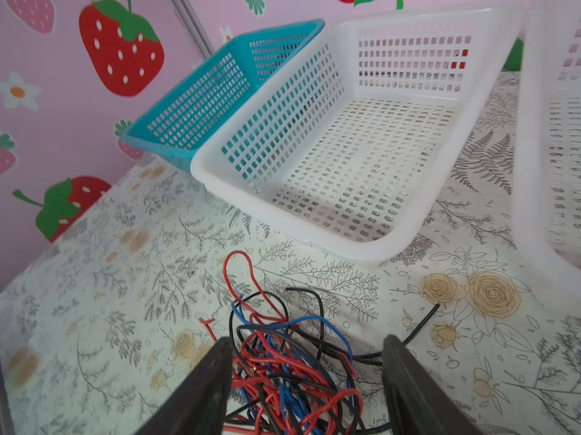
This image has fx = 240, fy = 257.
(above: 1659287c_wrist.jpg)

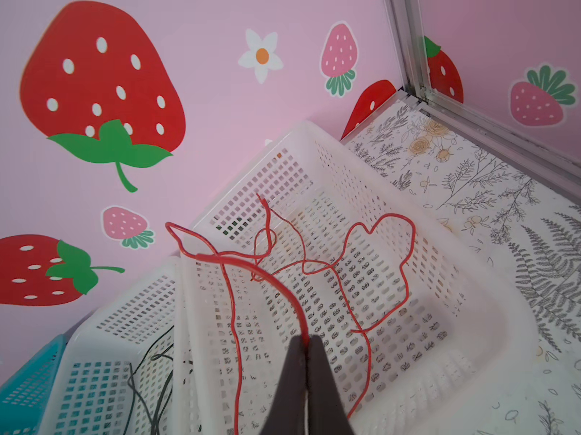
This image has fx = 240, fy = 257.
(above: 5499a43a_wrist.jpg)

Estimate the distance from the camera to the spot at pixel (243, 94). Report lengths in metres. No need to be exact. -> 0.37 meters
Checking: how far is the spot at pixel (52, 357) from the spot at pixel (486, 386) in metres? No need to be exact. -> 0.67 meters
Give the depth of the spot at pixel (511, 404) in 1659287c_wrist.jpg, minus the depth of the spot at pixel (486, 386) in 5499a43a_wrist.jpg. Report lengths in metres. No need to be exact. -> 0.03 meters
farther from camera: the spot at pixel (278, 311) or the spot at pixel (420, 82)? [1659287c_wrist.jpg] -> the spot at pixel (420, 82)
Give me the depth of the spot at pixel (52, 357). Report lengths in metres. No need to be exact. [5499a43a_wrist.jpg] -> 0.49 meters
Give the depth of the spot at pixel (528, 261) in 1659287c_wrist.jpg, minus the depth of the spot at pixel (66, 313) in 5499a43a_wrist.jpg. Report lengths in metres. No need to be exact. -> -0.40 meters
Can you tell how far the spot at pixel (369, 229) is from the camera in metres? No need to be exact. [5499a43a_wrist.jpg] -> 0.32 meters
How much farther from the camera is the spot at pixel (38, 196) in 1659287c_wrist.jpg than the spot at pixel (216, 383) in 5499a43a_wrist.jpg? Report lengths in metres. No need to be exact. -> 0.31 meters
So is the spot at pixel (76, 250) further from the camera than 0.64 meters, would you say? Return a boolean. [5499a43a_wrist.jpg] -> false
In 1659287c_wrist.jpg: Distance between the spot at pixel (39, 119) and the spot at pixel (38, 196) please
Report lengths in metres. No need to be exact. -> 0.15 meters
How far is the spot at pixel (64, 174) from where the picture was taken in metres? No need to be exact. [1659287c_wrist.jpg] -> 0.58 meters
